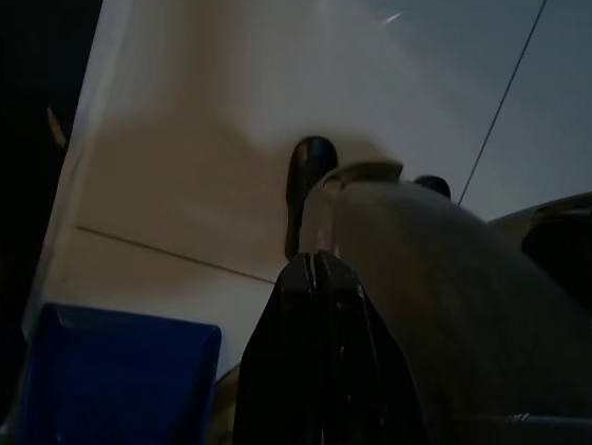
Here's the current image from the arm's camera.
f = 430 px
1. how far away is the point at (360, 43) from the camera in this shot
609 mm.
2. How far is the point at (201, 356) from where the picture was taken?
653 mm.
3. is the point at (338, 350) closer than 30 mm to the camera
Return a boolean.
False
